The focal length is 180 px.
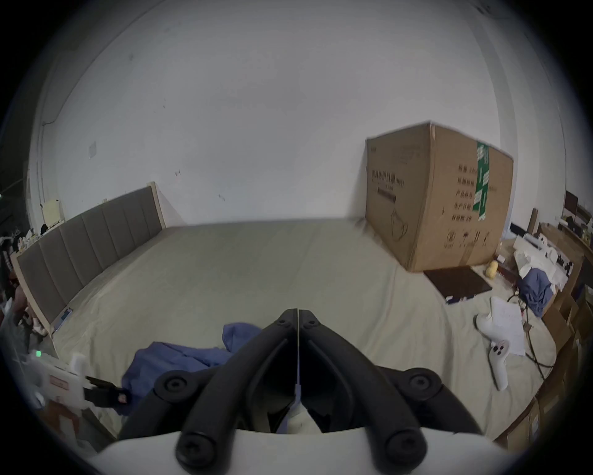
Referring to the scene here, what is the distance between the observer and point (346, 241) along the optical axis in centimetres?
77.0

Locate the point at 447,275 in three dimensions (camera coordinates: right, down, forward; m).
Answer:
(0.545, 0.134, 0.473)

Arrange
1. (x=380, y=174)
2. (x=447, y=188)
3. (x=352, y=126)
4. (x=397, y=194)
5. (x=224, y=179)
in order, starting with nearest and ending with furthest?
1. (x=447, y=188)
2. (x=397, y=194)
3. (x=380, y=174)
4. (x=352, y=126)
5. (x=224, y=179)

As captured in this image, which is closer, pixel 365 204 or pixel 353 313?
pixel 353 313

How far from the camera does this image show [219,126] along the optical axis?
2.901 feet

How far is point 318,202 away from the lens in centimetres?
106.5

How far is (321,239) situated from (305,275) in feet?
0.905

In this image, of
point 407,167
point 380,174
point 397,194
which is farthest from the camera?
point 380,174

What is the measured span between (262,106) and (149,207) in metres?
1.050

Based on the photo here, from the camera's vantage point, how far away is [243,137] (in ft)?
3.005

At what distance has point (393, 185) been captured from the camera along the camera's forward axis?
638mm

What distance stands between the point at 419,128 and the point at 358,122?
579mm

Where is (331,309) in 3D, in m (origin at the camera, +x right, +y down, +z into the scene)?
(0.090, 0.182, 0.418)

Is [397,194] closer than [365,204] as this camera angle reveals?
Yes

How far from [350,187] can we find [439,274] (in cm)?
71.1

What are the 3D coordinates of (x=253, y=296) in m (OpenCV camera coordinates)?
(-0.123, 0.167, 0.476)

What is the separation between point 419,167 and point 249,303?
645 mm

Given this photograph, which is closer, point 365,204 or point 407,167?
point 407,167

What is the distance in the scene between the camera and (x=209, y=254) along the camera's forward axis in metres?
0.718

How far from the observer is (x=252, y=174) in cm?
101.2

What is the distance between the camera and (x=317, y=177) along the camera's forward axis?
1002 millimetres

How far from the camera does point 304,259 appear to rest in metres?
0.645

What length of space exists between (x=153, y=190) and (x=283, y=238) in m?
1.126
